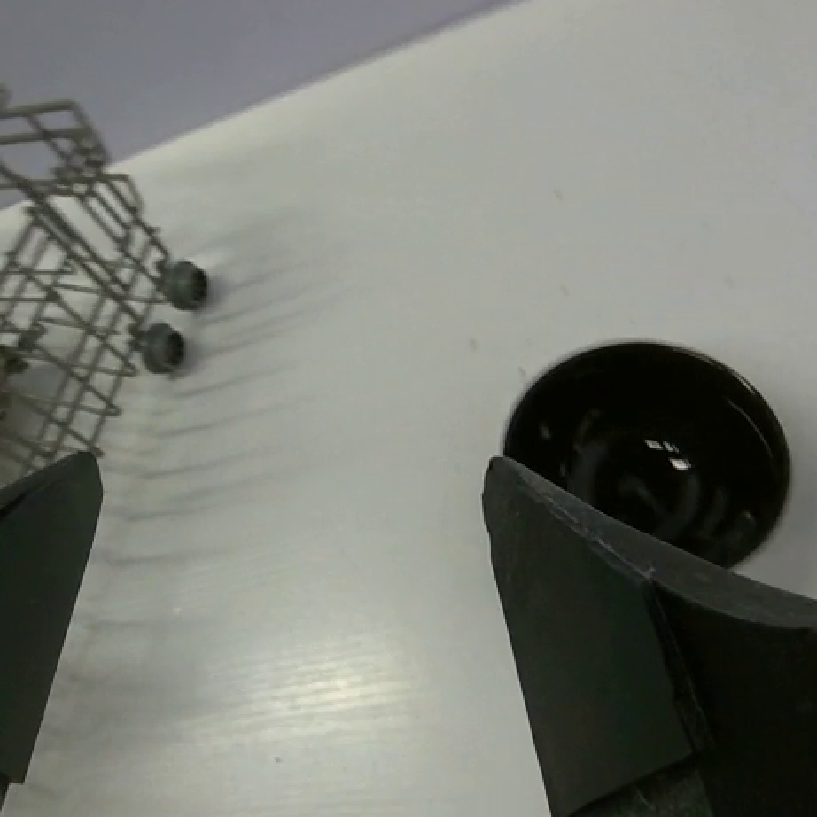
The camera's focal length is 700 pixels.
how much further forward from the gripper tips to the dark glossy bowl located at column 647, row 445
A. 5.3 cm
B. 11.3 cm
B
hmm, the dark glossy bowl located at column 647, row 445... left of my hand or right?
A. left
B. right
B
